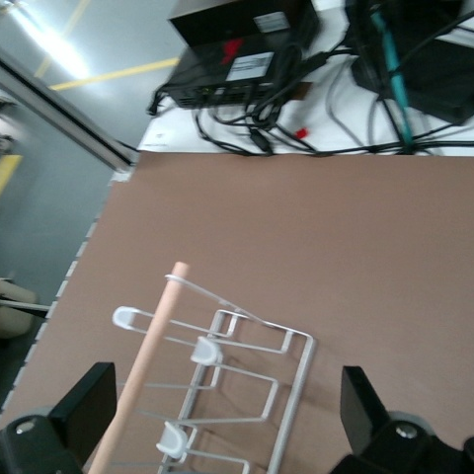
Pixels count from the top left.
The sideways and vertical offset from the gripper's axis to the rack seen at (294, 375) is 5.6 centimetres to the right and 10.6 centimetres down.
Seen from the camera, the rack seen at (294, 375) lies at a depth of 41.6 centimetres.
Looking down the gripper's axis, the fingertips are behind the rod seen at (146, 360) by 13.6 centimetres.
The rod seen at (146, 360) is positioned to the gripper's left.
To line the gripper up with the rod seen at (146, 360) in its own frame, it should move 7.4 centimetres to the left and 4.5 centimetres down.
